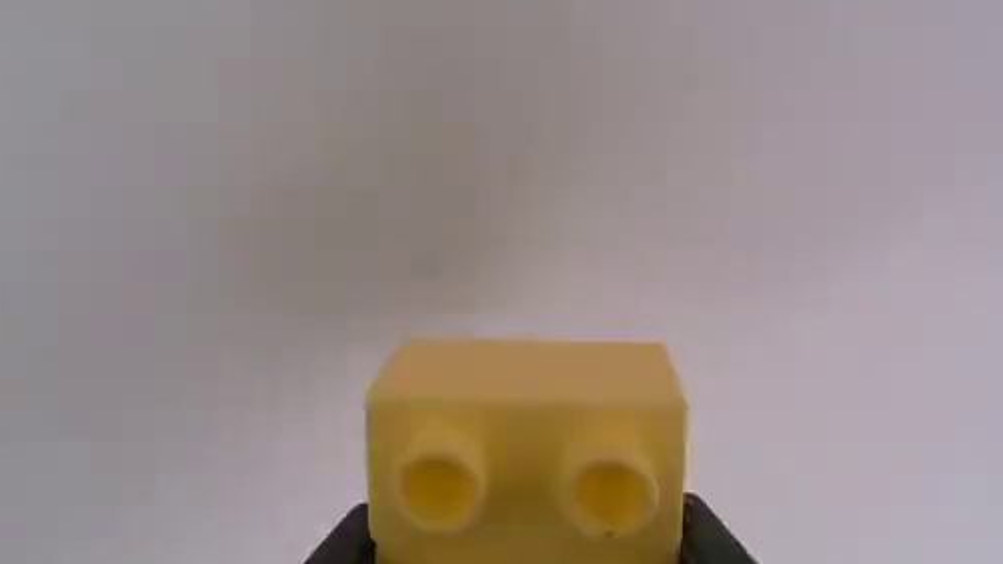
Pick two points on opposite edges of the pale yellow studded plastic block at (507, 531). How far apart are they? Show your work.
True size: about 3.2 cm
Edge pixels: (370, 528), (678, 535)
Size in pixels = sqrt((678 - 370)^2 + (535 - 528)^2) = 308 px
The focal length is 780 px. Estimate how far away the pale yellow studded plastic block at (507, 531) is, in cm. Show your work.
Depth = focal length * true size / size in pixels = 780 * 3.2 / 308 = 8.1 cm
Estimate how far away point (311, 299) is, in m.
0.153
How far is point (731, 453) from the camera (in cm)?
18.0
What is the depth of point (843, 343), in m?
0.177
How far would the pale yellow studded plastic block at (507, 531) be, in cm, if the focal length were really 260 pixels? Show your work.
Depth = focal length * true size / size in pixels = 260 * 3.2 / 308 = 2.7 cm
